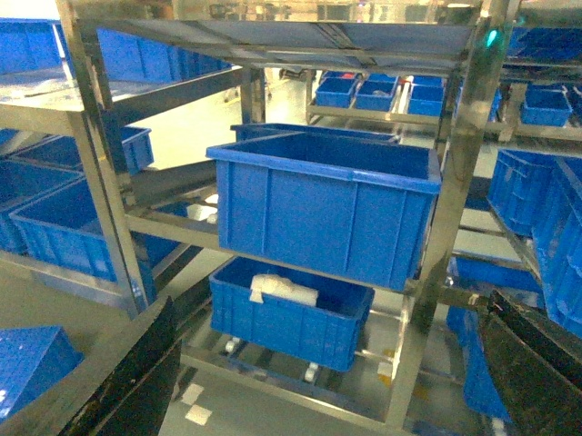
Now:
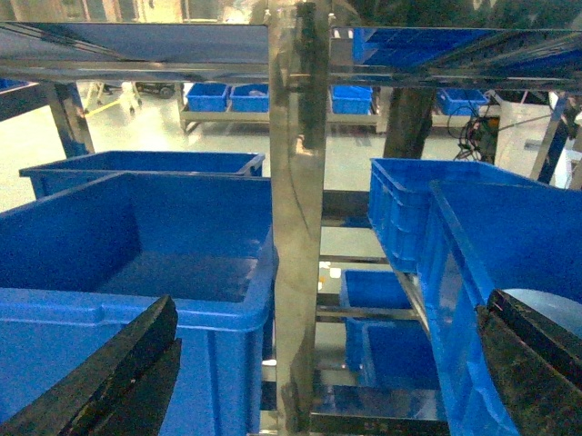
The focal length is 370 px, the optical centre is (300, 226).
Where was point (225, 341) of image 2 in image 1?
[411, 202]
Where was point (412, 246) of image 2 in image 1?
[529, 213]
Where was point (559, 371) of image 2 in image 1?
on the gripper
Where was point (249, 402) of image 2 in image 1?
[414, 251]
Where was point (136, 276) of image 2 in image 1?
hidden
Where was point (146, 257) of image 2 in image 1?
hidden
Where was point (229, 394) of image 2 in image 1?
[405, 239]
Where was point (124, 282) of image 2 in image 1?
hidden
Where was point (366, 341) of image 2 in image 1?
hidden
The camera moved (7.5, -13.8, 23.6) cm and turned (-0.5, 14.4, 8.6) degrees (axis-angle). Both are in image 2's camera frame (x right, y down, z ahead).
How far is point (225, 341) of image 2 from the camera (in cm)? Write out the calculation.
Same point in image 1: (411, 202)
Lens distortion: small
Without the rotation = (411, 202) rotated by (0.5, -14.4, -8.6) degrees = (310, 191)
Shift in y = 191 − 341 = -150 px
Pixels from centre = 191 − 226 = -35 px
Depth = (focal length × move down − pixels from centre × move ahead) / shift = (370 × (-13.8) − (-35) × 23.6) / (-150) = (-5106 − (-826)) / (-150) = -4280 / (-150) = 28.5 cm
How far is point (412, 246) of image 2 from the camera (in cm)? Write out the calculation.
Same point in image 1: (529, 213)
Lens distortion: small
Without the rotation = (529, 213) rotated by (0.5, -14.4, -8.6) degrees = (412, 187)
Shift in y = 187 − 246 = -59 px
Pixels from centre = 187 − 226 = -39 px
Depth = (focal length × move down − pixels from centre × move ahead) / shift = (370 × (-13.8) − (-39) × 23.6) / (-59) = (-5106 − (-920.4)) / (-59) = -4185.6 / (-59) = 70.9 cm
